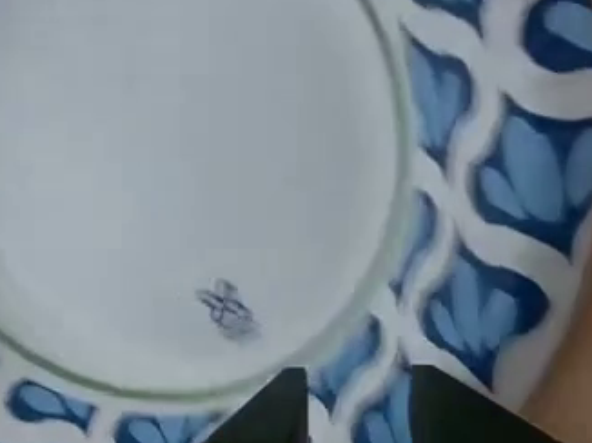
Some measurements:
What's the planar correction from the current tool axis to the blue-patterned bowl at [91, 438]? 6.7 cm left and 3.9 cm down
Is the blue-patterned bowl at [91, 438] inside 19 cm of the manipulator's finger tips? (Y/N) Y
